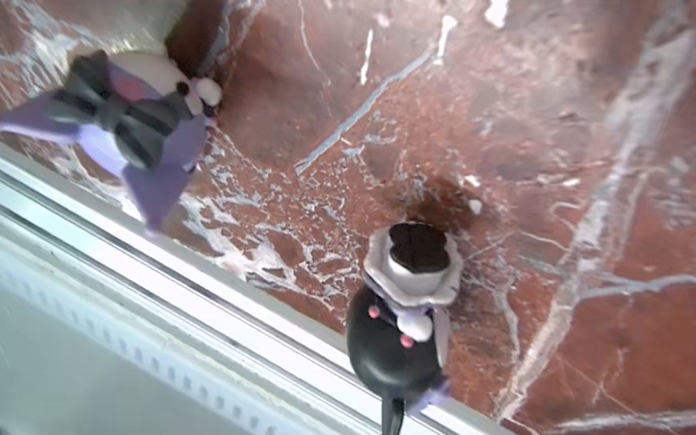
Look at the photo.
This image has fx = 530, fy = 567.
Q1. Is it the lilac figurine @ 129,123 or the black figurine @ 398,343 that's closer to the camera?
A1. Looks like the lilac figurine.

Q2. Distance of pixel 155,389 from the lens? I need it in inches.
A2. That's 13.6 inches.

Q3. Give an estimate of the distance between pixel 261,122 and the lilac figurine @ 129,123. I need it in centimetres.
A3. It comes to 4.3 centimetres.

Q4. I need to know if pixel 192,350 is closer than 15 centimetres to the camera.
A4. no

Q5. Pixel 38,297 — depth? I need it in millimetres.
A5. Pixel 38,297 sits about 329 millimetres away.

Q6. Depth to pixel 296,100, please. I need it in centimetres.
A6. About 15.4 centimetres.

